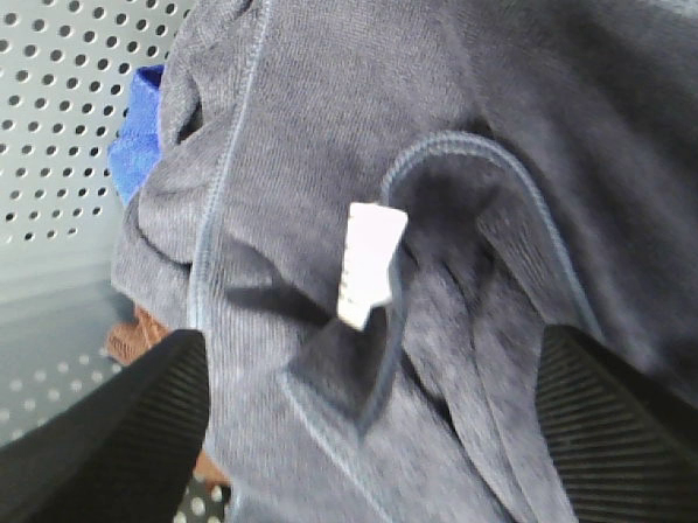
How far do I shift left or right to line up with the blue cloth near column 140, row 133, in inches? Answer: left by 3.9 in
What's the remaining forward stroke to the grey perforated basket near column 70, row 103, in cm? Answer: about 14.1 cm
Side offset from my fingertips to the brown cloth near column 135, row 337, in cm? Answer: left by 9.5 cm
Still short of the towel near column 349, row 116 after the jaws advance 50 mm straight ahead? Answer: yes
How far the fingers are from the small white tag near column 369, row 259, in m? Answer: about 0.024 m
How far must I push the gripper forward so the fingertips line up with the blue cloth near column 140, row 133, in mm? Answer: about 151 mm
